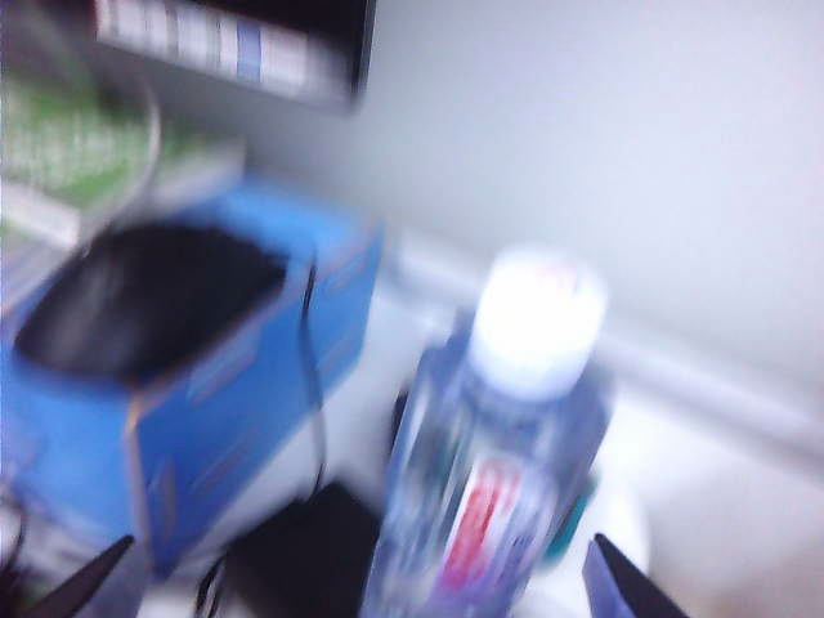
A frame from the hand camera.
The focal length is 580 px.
Input: What's the biggest dimension of the mouse? [mm]
Output: Approximately 100 millimetres.
Input: Can you measure the mouse seen at column 143, row 296 to the bottle seen at column 496, row 451? [mm]
Output: Best guess: 167 millimetres.
Input: What gripper opening do I need for the mouse? [mm]
Output: 71 millimetres or so.
Input: The mouse and the bottle: which of them is farther from the lens?
Output: My answer is the mouse.
Input: Camera-to-blue box range? [mm]
Output: The depth is 289 millimetres.
